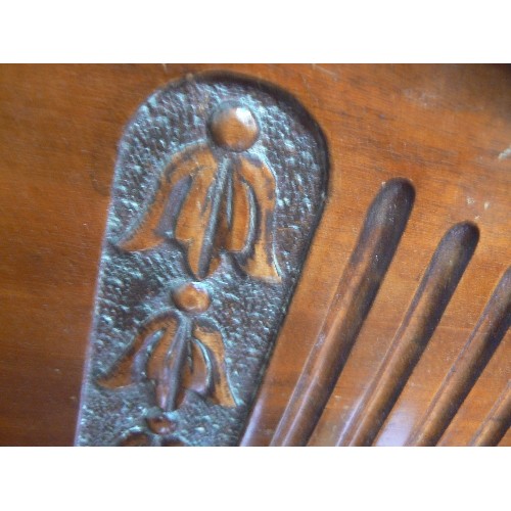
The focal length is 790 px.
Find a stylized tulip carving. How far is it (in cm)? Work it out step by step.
Position in the image: (216, 200)
Endpoints: (197, 278), (238, 106)
Apparent size = √((238 - 197)² + (278 - 106)²) = 177 px
Actual size ≈ 5.1 cm
Depth = focal length · actual size / apparent size = 790 · 5.1 / 177 = 22.8 cm
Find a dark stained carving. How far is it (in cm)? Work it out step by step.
Position in the image: (199, 261)
Endpoints: (147, 445), (248, 80)
Apparent size = √((248 - 147)² + (445 - 80)²) = 379 px
Actual size ≈ 11.4 cm
Depth = focal length · actual size / apparent size = 790 · 11.4 / 379 = 23.8 cm
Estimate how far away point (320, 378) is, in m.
0.28
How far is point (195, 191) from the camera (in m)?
0.23
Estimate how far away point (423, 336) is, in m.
0.27
